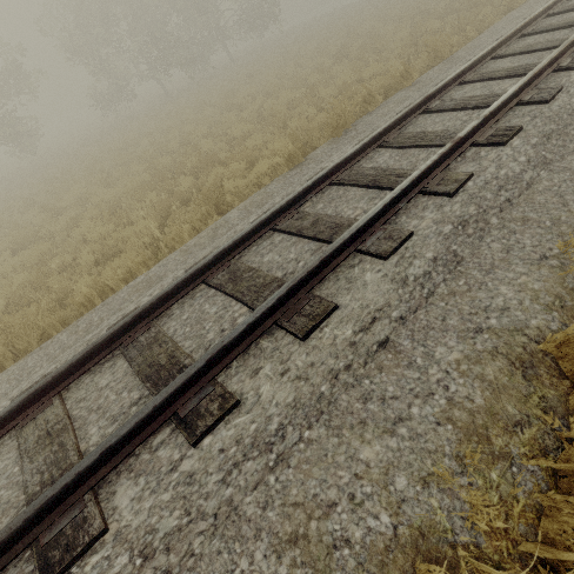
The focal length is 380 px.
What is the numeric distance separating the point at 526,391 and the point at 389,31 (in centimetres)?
1685

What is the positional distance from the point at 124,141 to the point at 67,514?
2094cm

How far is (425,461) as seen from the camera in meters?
2.39

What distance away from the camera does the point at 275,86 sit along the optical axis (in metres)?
14.5

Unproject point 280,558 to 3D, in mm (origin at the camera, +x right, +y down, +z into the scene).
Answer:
(-37, 1615, 2256)

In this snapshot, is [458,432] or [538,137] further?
[538,137]

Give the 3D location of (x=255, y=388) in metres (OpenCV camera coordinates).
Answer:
(-0.26, 0.85, 3.15)

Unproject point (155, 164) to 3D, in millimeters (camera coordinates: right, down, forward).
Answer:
(-4158, -3912, 11991)

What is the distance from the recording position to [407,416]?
2.63m

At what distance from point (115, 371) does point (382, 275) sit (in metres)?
2.98

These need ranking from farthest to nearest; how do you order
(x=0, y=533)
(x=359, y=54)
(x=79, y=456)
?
(x=359, y=54) > (x=79, y=456) > (x=0, y=533)

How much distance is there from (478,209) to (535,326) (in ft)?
5.25

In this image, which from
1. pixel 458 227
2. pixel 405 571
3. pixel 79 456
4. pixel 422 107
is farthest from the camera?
pixel 422 107

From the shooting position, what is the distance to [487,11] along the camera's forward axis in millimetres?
11842

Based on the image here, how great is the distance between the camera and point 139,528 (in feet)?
8.49

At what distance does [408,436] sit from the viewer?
2.52m

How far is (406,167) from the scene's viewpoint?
5229 mm

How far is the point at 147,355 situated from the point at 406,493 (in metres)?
2.82

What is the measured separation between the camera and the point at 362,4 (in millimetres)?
34205

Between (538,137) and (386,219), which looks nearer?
(386,219)

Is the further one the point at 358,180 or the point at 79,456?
the point at 358,180

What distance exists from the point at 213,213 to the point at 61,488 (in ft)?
17.8

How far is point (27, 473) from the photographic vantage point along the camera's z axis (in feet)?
10.8
